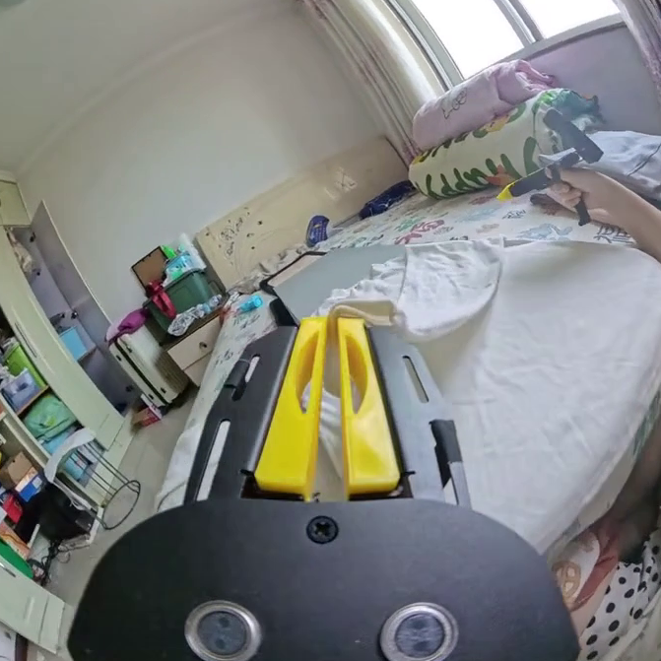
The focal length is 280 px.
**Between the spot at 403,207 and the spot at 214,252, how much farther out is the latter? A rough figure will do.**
46 centimetres

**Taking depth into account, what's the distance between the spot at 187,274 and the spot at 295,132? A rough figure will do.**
184 centimetres

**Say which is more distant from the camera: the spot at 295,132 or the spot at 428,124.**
the spot at 295,132

